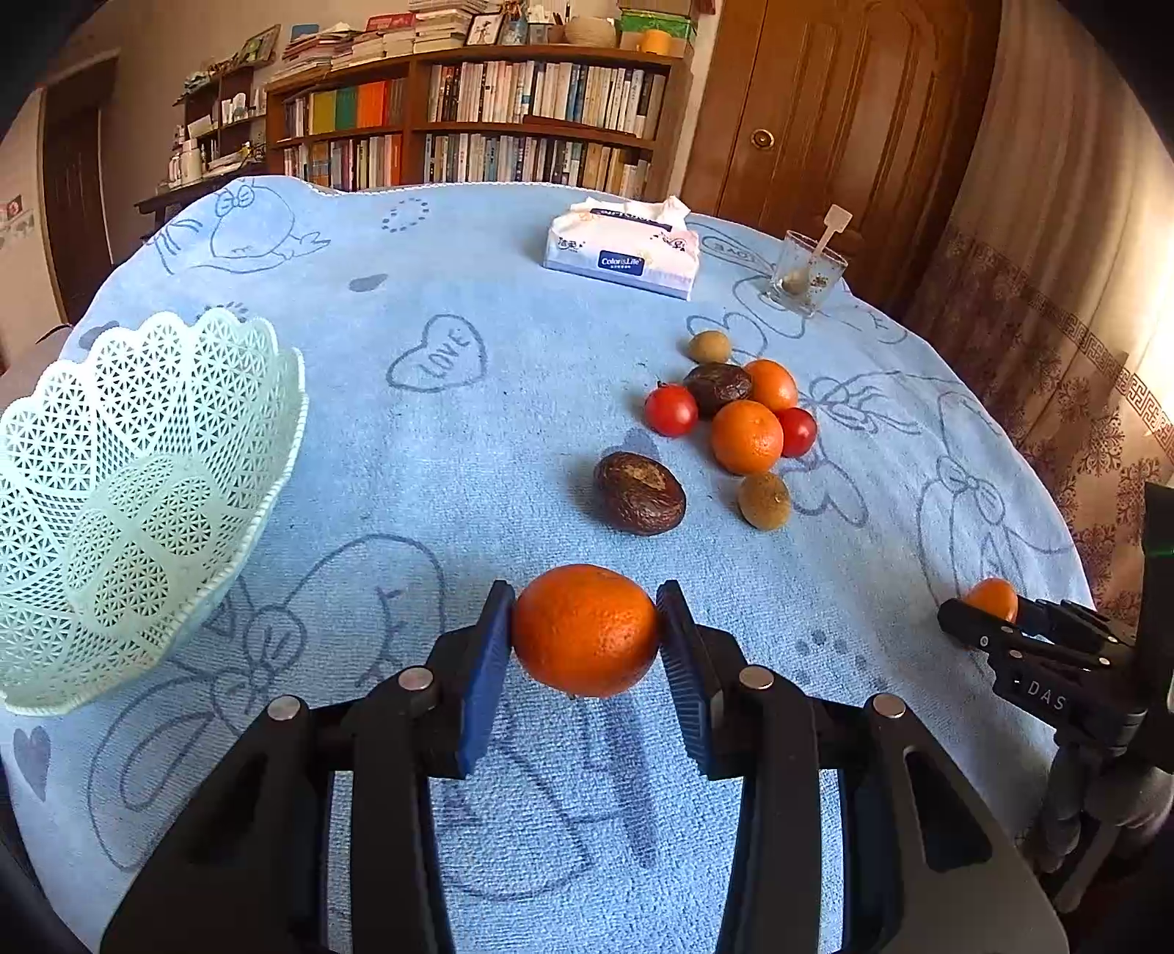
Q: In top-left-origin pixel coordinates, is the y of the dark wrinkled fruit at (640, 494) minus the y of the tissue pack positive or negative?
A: Positive
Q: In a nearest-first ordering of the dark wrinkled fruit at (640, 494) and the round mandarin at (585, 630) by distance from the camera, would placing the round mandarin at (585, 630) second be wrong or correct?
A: Wrong
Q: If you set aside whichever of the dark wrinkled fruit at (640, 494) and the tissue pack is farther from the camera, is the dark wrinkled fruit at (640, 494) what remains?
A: Yes
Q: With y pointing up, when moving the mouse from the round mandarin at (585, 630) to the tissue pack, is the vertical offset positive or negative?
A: Positive
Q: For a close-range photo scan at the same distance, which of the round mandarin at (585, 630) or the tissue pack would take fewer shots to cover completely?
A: The round mandarin
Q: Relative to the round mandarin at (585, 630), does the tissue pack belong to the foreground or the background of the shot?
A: The background
